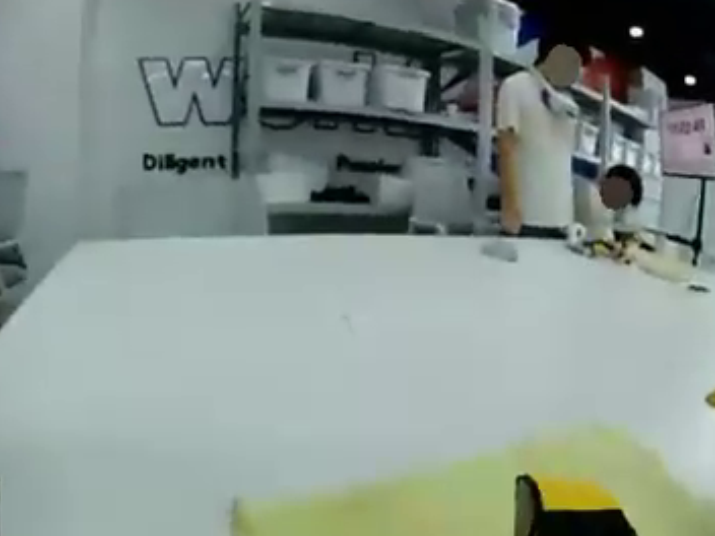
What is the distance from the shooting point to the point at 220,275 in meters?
0.752

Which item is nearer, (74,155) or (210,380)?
(210,380)

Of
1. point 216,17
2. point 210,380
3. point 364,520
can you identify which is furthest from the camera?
point 216,17

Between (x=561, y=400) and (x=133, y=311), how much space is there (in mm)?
560

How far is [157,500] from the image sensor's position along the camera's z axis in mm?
232

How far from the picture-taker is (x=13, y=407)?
28.4 centimetres

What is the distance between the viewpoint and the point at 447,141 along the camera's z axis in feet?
10.525

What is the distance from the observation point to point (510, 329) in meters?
0.616

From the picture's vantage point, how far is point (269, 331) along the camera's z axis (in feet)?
1.741

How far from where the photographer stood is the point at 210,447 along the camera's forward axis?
298 mm

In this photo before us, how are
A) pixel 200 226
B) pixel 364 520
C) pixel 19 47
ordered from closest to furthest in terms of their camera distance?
pixel 364 520 < pixel 200 226 < pixel 19 47

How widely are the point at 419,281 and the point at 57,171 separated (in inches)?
83.36

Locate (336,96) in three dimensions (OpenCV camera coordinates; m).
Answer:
(-0.082, -0.937, 2.236)

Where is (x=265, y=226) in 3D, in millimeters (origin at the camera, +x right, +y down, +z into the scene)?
(-271, -125, 1253)

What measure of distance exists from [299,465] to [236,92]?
263.3 centimetres

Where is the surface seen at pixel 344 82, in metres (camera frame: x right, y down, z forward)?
(-0.032, -1.021, 2.232)

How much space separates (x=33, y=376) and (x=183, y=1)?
2.716 m

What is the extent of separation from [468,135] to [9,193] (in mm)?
3066

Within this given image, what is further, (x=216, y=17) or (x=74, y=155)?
(x=216, y=17)

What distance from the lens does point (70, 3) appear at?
1685 millimetres

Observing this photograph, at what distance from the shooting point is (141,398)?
34.4cm

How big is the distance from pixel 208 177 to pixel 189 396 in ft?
7.944
